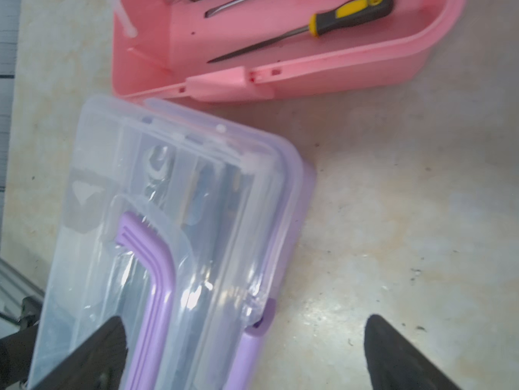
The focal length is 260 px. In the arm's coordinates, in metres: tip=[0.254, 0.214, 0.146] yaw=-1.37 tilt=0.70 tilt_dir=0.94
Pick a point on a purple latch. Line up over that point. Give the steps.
Purple latch: at (258, 331)
Where the gripper would land: (330, 238)
Gap right in the image ≈ -0.023 m
Gap up in the image ≈ -0.037 m
Image right, in the arm's axes = (cos(yaw), sin(yaw)) = (cos(-1.37), sin(-1.37)) = (0.199, -0.980)
Image up, in the arm's axes = (-sin(yaw), cos(yaw)) = (0.980, 0.199)
Move = gap right · image right + gap up · image up = -0.023 · (0.199, -0.980) + (-0.037) · (0.980, 0.199) = (-0.041, 0.015) m
Goal = tip + move = (0.254, 0.214) + (-0.041, 0.015) = (0.213, 0.229) m
Distance to move = √((-0.041)² + 0.015²) = 0.044 m
Lined up before moving (within 0.02 m)? 0.044 ≥ 0.02, so no
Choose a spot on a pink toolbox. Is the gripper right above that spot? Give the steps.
Pink toolbox: at (441, 29)
Where the gripper would land: (330, 238)
Gap right in the image ≈ 0.067 m
Gap up in the image ≈ 0.113 m
Image right, in the arm's axes = (cos(yaw), sin(yaw)) = (cos(-1.37), sin(-1.37)) = (0.199, -0.980)
Image up, in the arm's axes = (-sin(yaw), cos(yaw)) = (0.980, 0.199)
Move = gap right · image right + gap up · image up = 0.067 · (0.199, -0.980) + 0.113 · (0.980, 0.199) = (0.124, -0.043) m
Goal = tip + move = (0.254, 0.214) + (0.124, -0.043) = (0.378, 0.171) m
Distance to move = √(0.124² + (-0.043)²) = 0.131 m
Lined up (within 0.02 m)? 0.131 ≥ 0.02, so no
